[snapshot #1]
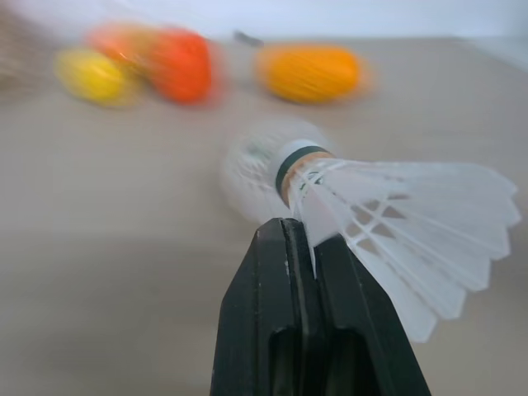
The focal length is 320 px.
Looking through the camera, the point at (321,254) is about 70 mm away.
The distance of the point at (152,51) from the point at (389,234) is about 284 mm.
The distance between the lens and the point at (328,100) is 322 mm.
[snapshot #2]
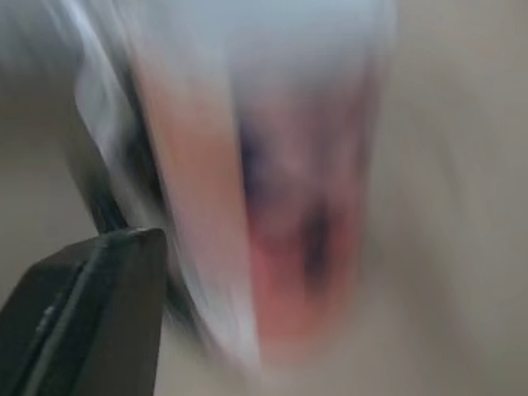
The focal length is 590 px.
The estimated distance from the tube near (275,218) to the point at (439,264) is 93 mm.
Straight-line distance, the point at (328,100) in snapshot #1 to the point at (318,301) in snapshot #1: 290 mm.
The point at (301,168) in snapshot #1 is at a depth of 133 mm.
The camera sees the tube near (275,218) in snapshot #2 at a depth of 163 mm.
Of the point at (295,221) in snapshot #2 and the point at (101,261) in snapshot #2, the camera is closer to the point at (101,261) in snapshot #2.
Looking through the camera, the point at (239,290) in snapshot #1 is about 65 mm away.
